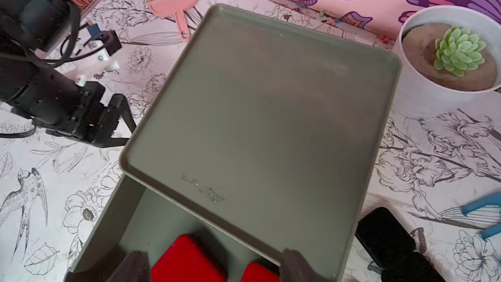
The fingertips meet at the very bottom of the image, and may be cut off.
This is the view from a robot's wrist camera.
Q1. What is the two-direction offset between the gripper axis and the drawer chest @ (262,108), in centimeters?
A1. Shift 4.3 centimeters to the right and 2.6 centimeters down.

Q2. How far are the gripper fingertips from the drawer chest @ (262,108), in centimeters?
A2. 17.9 centimeters in a straight line.

